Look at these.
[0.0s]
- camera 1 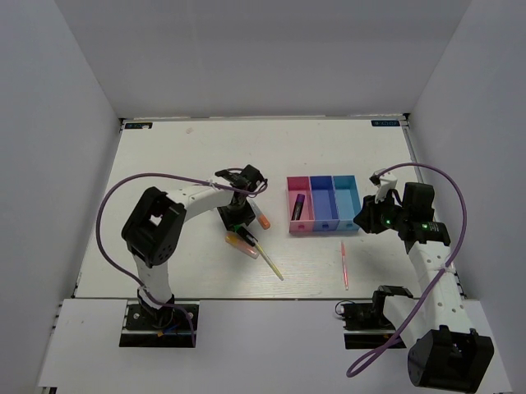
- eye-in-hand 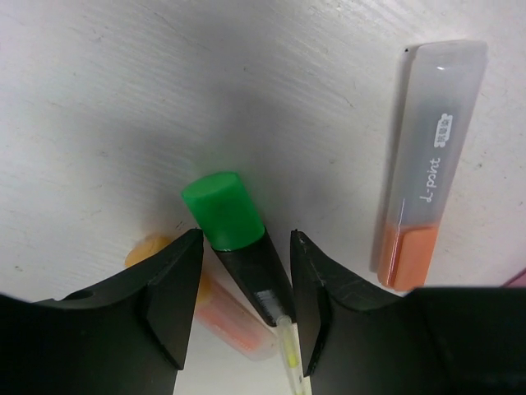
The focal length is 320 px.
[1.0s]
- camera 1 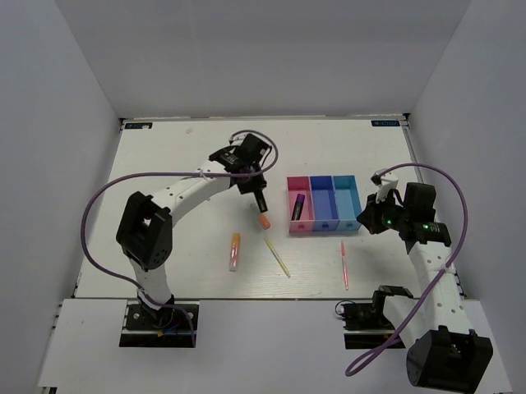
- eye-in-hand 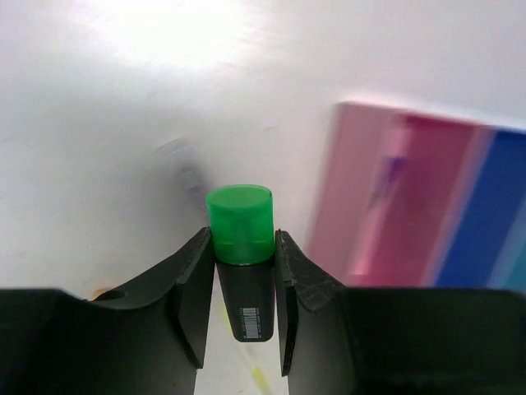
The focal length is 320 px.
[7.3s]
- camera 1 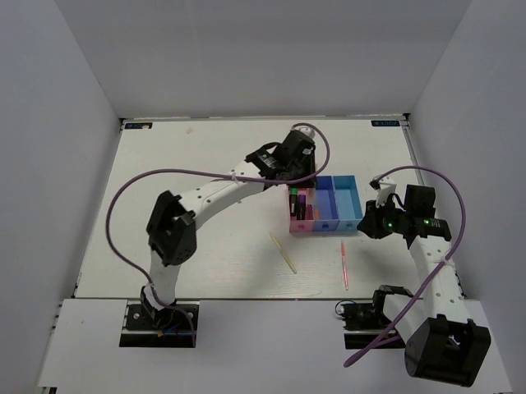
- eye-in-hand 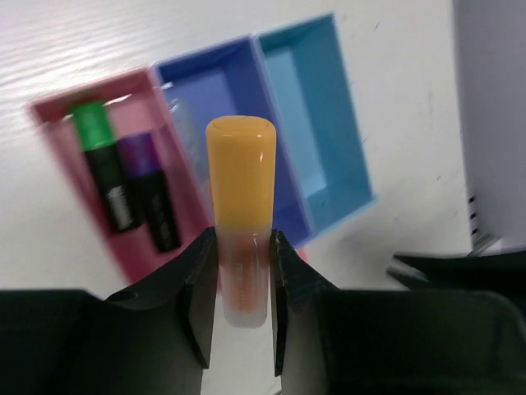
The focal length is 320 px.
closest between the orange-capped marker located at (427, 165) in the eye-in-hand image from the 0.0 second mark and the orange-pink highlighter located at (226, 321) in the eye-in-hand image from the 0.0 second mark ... The orange-capped marker.
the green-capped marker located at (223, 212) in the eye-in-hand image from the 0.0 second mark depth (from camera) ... 0.13 meters.
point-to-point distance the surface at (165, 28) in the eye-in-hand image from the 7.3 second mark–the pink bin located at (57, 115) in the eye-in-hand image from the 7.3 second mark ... 0.11 meters.
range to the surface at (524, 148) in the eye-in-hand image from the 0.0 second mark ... 0.13 meters.
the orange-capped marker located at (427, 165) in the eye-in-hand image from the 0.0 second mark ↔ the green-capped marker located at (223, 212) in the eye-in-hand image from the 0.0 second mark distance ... 0.08 meters.
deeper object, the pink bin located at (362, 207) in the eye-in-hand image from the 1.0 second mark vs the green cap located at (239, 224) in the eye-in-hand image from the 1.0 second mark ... The pink bin.
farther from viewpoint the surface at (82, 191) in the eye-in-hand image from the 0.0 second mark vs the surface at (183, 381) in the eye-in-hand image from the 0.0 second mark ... The surface at (183, 381) in the eye-in-hand image from the 0.0 second mark.
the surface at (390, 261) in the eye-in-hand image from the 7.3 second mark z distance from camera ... 0.43 meters.
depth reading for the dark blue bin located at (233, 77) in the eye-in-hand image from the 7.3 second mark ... 0.27 meters.
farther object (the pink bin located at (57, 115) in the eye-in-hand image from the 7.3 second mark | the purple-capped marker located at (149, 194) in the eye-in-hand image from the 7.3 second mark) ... The purple-capped marker.
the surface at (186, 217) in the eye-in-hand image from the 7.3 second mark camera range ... 0.30 meters.
